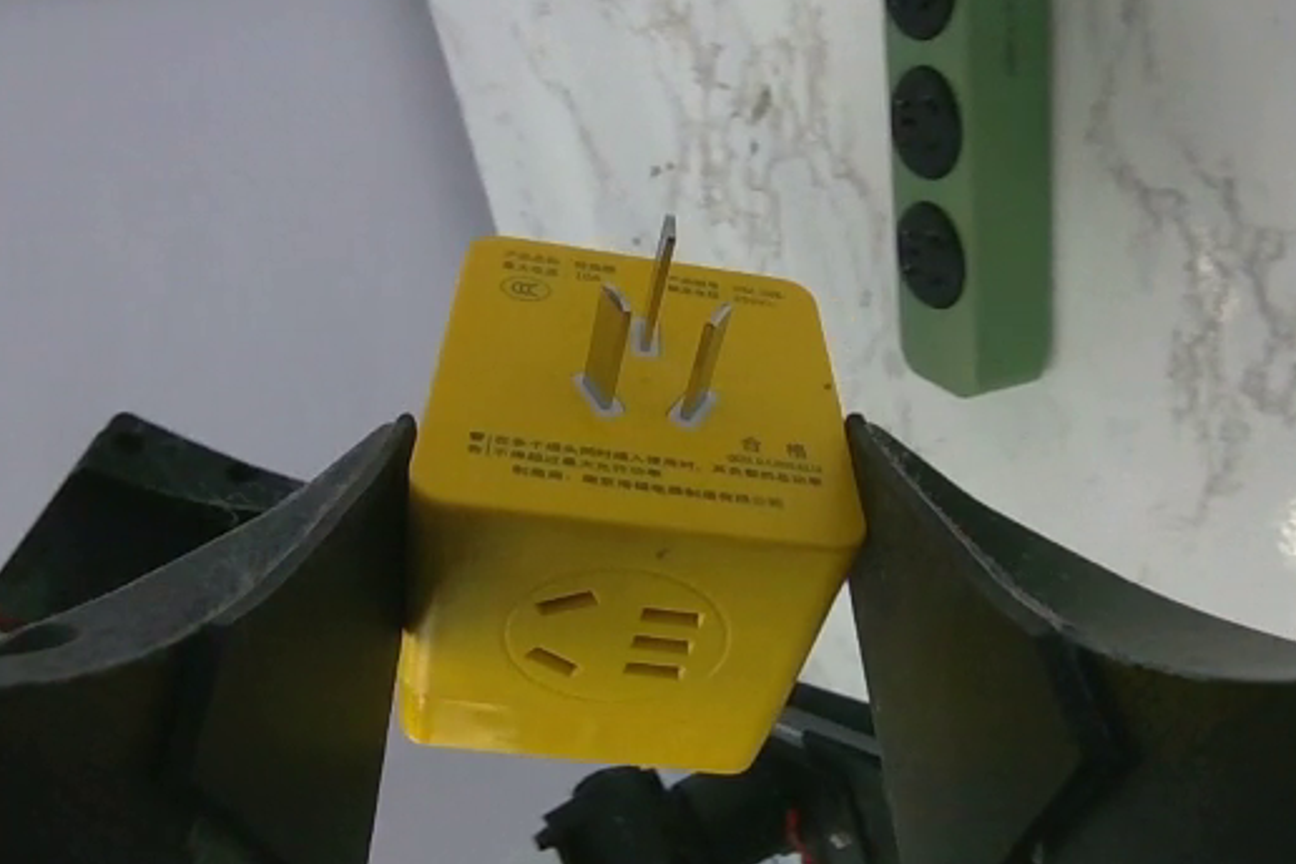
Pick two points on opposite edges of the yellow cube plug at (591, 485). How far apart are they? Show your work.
True size ≈ 5.8 cm
Opposite edges: (410, 469), (860, 511)
Apparent size = √((860 − 410)² + (511 − 469)²) = 452 px
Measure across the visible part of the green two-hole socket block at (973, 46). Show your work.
True size ≈ 5.0 cm
Opposite edges: (887, 47), (1048, 46)
Apparent size = √((1048 − 887)² + (47 − 46)²) = 161 px
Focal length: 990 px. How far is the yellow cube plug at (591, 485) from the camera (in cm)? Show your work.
Depth = focal length × true size ÷ apparent size = 990 × 5.8 ÷ 452 = 12.7 cm
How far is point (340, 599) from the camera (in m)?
0.102
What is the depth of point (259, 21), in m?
0.907
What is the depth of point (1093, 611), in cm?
7.7
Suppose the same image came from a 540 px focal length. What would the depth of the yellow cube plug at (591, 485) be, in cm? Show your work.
Depth = focal length × true size ÷ apparent size = 540 × 5.8 ÷ 452 = 6.9 cm
